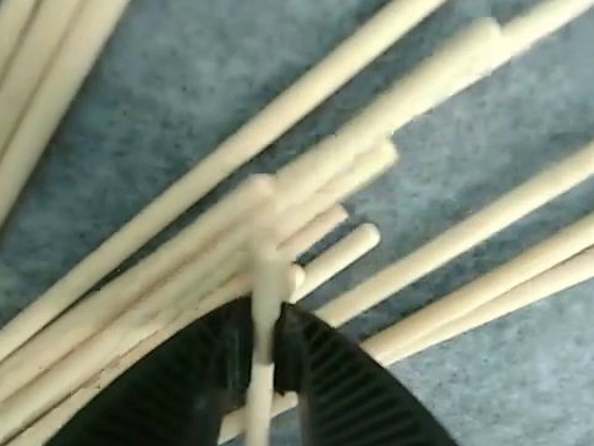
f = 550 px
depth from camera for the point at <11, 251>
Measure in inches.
about 4.8 in
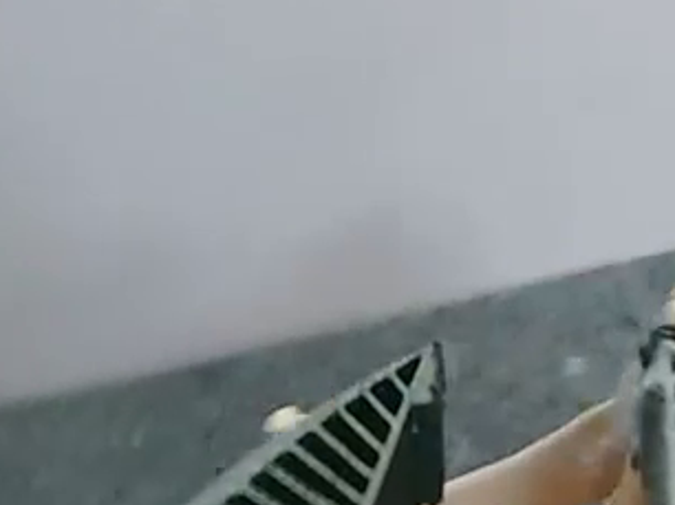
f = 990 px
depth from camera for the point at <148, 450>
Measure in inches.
about 16.8 in
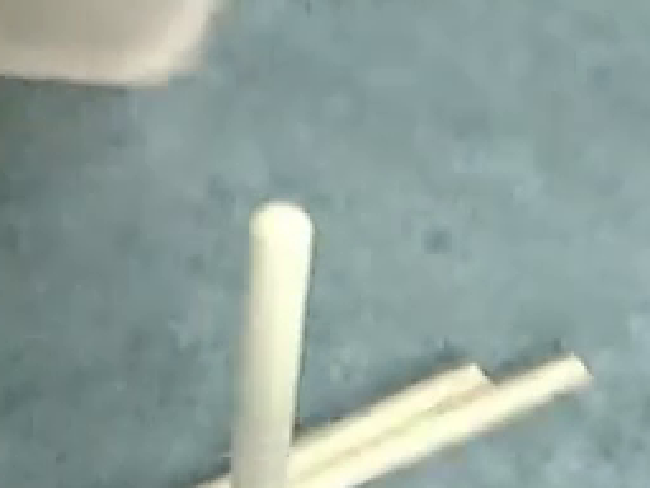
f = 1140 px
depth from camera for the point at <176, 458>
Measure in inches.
about 8.8 in
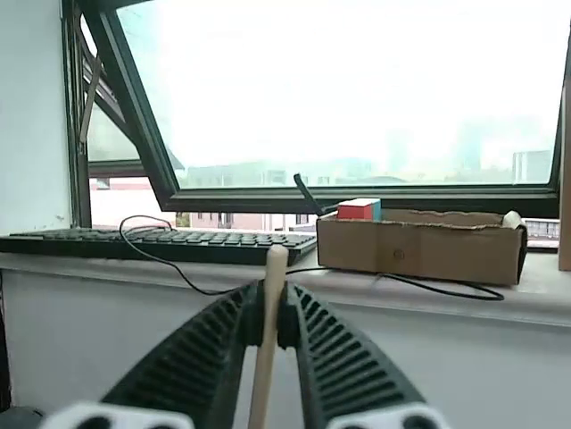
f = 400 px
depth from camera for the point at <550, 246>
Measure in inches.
about 19.1 in
